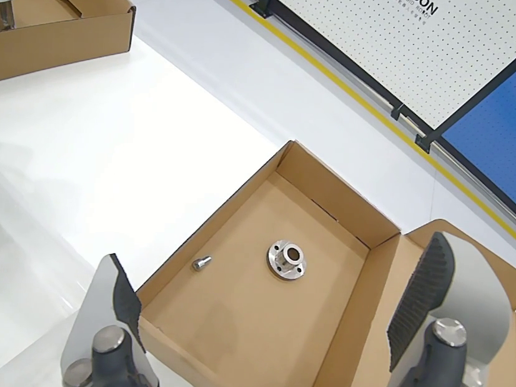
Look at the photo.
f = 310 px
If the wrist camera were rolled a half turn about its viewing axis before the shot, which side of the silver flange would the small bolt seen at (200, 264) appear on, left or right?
right
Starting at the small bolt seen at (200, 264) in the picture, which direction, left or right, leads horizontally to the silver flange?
right
